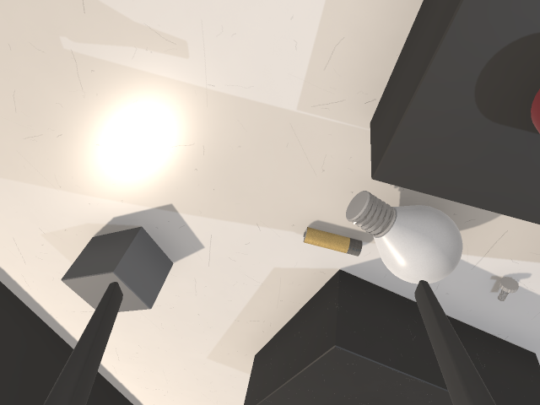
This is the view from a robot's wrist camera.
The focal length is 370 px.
For the bolt at 507,287 versus the bulb at 409,237, closer to the camera is the bulb.
For the battery at 332,241 versus the spot at pixel 310,86, closer to the camera is the spot at pixel 310,86.
For the spot at pixel 507,126 versus the box at 121,265, closer to the camera is the spot at pixel 507,126.
For the spot at pixel 362,146 versus the spot at pixel 326,8, closer to the camera is the spot at pixel 326,8.
For the spot at pixel 461,314 versus the spot at pixel 490,215, closer to the camera is the spot at pixel 490,215.
Along the camera's viewing axis, the spot at pixel 518,333 is 37.5 centimeters out.
